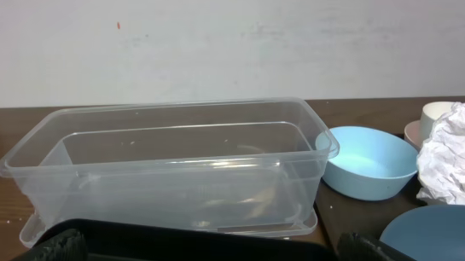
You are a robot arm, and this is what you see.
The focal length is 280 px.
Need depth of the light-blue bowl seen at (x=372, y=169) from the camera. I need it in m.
0.381 meters
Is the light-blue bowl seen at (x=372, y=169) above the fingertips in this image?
yes
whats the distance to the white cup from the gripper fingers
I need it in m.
0.391 meters
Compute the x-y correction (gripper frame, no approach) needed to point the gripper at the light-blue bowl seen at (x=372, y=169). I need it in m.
0.222 meters to the right, 0.123 meters down
